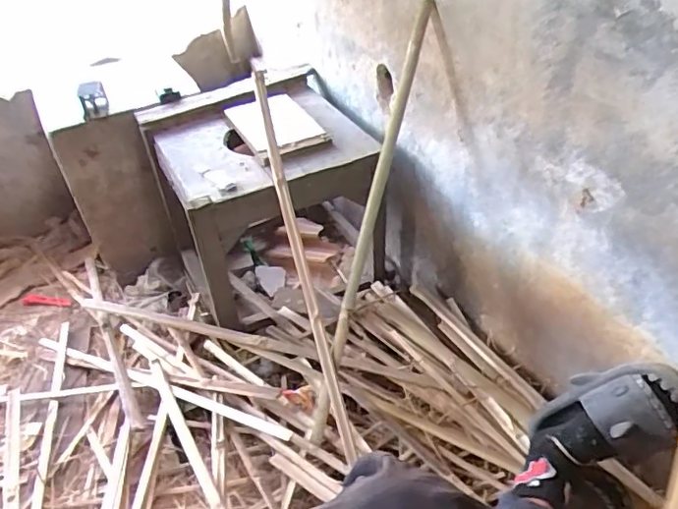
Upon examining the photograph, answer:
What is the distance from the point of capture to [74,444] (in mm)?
1072

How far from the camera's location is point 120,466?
1037mm

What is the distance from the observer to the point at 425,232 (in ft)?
4.021

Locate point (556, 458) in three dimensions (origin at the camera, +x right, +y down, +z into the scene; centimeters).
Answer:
(31.5, 29.5, 81.2)

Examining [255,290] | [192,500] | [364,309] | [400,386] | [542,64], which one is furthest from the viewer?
[255,290]

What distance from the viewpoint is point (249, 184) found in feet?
3.472

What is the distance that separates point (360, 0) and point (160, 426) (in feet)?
2.964

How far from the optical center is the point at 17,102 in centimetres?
135.8

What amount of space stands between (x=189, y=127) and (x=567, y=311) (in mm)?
844

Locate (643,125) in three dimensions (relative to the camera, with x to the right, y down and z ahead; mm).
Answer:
(365, -155, 673)

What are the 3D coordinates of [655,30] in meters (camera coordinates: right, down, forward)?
(0.351, -0.248, 0.622)

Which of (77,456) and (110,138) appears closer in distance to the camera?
(77,456)

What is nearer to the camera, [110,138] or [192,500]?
[192,500]

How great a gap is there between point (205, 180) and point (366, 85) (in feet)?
1.295

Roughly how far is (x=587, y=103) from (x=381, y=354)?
0.648m

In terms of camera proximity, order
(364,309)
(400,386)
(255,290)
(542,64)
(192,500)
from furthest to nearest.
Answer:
(255,290) → (364,309) → (400,386) → (192,500) → (542,64)

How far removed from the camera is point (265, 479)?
1.007m

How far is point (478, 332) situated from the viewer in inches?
45.70

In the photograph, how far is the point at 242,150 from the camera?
1173 mm

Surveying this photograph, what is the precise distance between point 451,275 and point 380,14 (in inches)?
21.50

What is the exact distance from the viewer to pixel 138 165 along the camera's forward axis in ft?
4.047

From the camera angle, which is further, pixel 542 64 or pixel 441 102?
pixel 441 102

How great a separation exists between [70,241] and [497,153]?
1177mm
